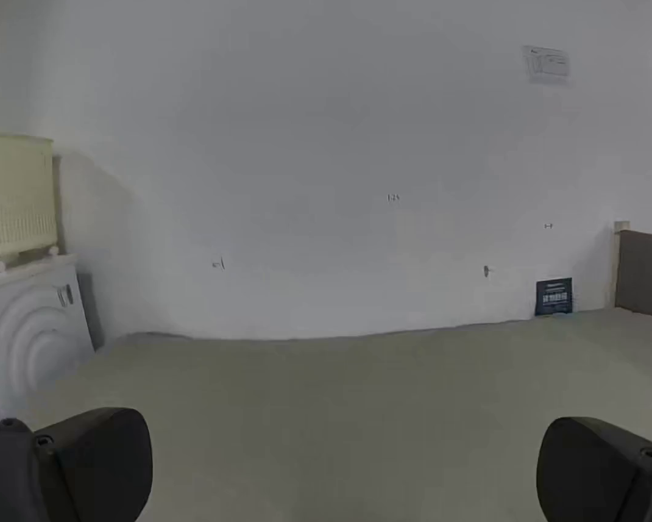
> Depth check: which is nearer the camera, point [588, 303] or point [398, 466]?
Point [398, 466].
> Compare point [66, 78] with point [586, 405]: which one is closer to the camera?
Point [586, 405].
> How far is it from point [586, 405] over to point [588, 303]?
82.5 centimeters.
